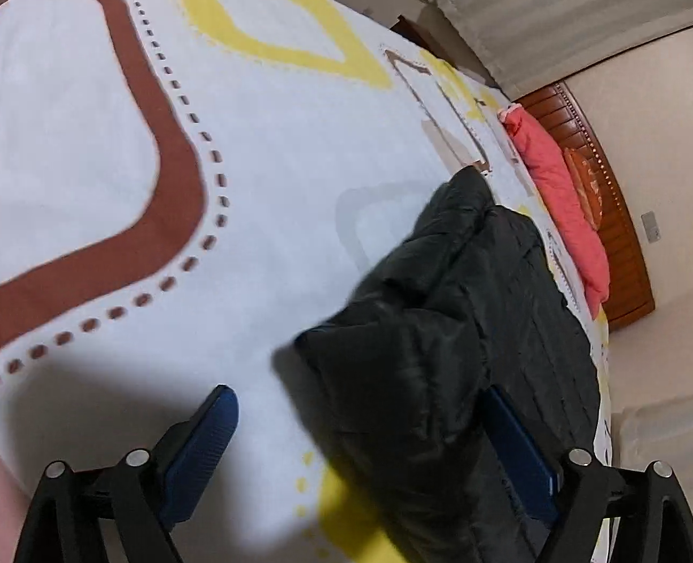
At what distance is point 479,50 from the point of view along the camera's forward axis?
126.7cm

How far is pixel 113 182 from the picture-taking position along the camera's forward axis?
0.097 m

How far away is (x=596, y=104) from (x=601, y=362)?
1.257 meters

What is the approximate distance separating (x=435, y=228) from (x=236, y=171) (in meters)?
0.117

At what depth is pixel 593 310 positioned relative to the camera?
40.92 inches

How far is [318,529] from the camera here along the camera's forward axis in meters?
0.105

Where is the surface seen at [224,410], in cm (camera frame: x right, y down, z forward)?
(-3.9, 4.0, 9.4)

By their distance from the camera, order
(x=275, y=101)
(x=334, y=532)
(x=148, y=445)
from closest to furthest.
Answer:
(x=148, y=445), (x=334, y=532), (x=275, y=101)

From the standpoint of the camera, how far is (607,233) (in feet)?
4.274

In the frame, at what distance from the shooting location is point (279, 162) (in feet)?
0.523

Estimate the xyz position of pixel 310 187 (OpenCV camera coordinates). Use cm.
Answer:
(-1.9, -5.0, 16.9)

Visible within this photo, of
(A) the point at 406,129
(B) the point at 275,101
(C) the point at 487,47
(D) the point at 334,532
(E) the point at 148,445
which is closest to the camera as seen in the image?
(E) the point at 148,445

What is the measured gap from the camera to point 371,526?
0.394ft

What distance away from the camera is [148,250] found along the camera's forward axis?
102 millimetres

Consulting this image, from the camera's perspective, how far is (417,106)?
35.8 centimetres

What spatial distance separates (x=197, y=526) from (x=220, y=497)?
0.047ft

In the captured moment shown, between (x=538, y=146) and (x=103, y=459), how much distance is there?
4.448ft

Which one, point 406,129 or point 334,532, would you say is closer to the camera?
point 334,532

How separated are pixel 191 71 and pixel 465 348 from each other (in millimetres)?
191

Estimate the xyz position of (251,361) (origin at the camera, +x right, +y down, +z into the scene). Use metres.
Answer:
(-0.035, 0.029, 0.116)

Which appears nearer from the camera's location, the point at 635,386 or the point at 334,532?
the point at 334,532

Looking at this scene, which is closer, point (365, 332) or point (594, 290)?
point (365, 332)

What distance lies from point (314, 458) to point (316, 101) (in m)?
0.213
